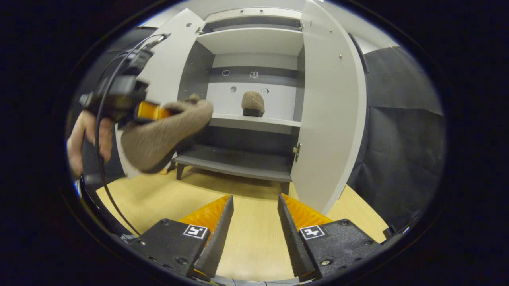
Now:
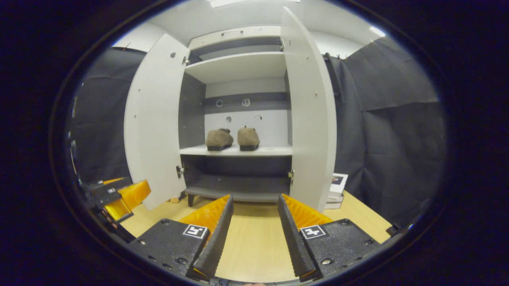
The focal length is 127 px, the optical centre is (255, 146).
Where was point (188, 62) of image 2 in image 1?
[202, 32]
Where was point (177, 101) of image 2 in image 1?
[183, 65]
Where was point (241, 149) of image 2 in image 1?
[245, 114]
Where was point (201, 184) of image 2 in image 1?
[194, 154]
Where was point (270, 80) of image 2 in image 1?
[283, 58]
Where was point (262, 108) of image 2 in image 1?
[270, 82]
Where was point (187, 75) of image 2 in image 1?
[198, 43]
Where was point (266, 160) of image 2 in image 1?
[267, 136]
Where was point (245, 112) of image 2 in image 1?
[252, 84]
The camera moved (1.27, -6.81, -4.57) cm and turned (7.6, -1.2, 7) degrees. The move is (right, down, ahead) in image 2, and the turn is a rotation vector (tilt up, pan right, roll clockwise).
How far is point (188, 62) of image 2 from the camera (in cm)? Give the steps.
Same point in image 1: (202, 32)
Lens distortion: too large to triangulate
Depth ~ 43.3 cm
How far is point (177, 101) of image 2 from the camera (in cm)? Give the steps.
Same point in image 1: (183, 65)
Lens distortion: too large to triangulate
Depth ~ 44.2 cm
